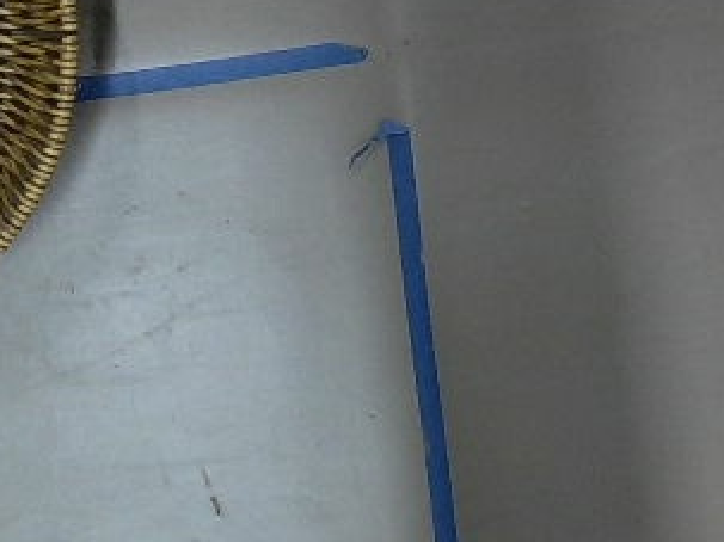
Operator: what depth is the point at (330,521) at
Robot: About 51cm
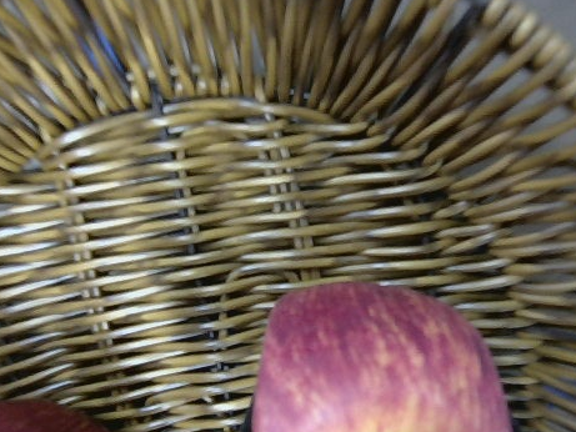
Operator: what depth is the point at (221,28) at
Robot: About 15cm
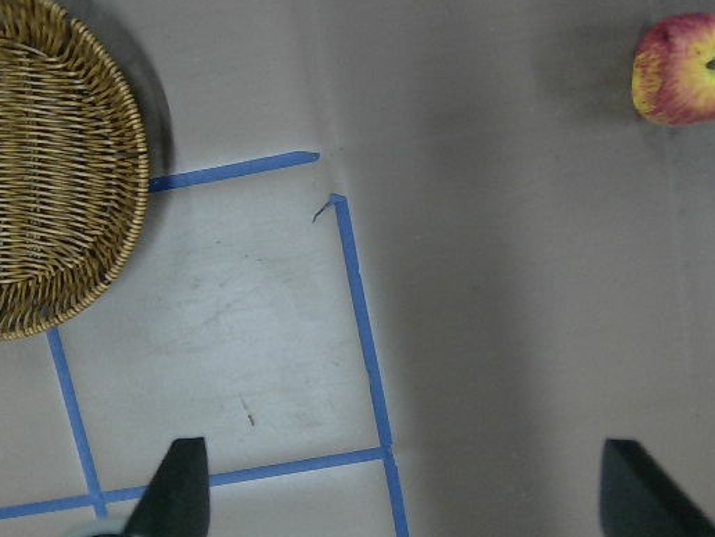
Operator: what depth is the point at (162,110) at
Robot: About 46cm
